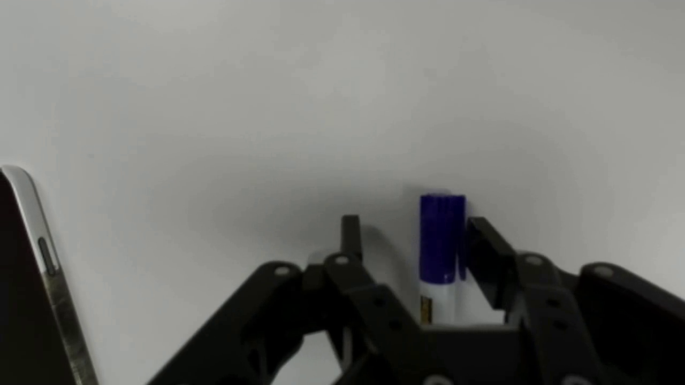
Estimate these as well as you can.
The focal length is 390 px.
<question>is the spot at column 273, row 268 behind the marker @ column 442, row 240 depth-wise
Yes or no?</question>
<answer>No</answer>
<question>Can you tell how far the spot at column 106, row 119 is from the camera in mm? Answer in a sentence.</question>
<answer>The estimated depth of the spot at column 106, row 119 from the camera is 180 mm.</answer>
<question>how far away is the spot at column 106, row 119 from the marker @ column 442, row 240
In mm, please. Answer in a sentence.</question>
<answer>The distance separating the marker @ column 442, row 240 and the spot at column 106, row 119 is roughly 161 mm.</answer>
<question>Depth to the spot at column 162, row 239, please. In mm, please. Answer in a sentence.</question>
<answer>The spot at column 162, row 239 has a depth from the camera of 186 mm.</answer>
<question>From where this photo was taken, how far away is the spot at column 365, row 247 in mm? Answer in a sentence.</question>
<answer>The distance between the lens and the spot at column 365, row 247 is 179 mm.</answer>
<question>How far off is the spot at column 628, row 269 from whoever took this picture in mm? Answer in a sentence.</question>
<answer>From the look of it, the spot at column 628, row 269 is 171 mm from the camera.</answer>
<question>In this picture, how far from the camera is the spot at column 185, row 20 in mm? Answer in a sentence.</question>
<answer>The distance from the camera to the spot at column 185, row 20 is 172 mm.</answer>
